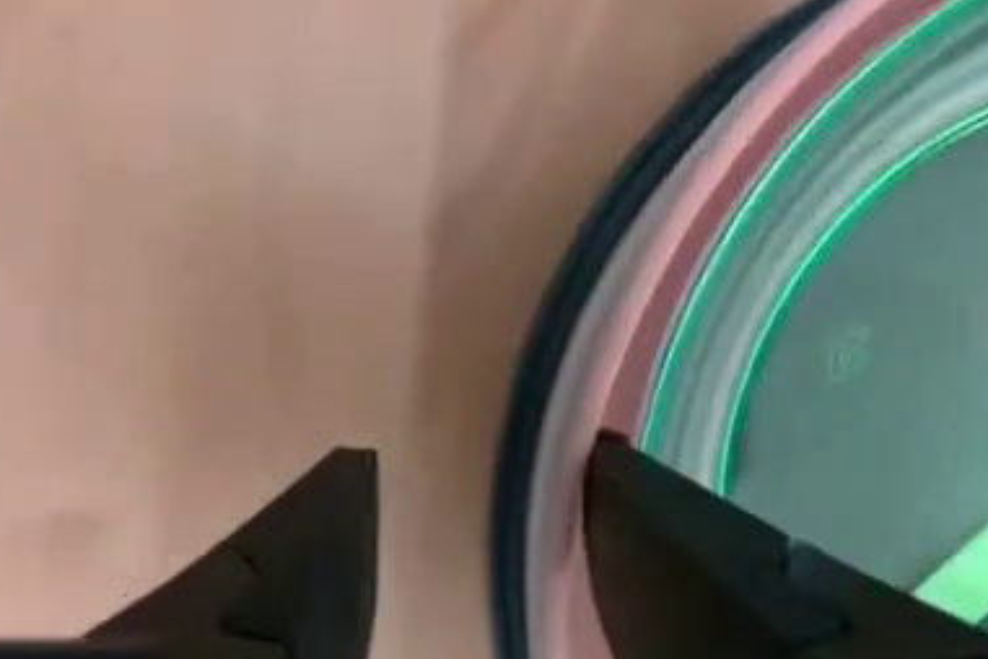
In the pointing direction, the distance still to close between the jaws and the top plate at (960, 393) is 3.0 cm.
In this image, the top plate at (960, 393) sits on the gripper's right.
